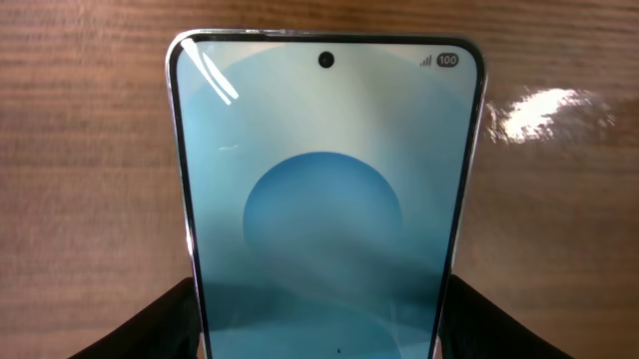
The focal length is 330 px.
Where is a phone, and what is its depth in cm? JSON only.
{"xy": [324, 119], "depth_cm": 7.5}
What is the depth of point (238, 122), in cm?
7.4
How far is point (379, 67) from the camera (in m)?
0.071
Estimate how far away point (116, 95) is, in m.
0.090
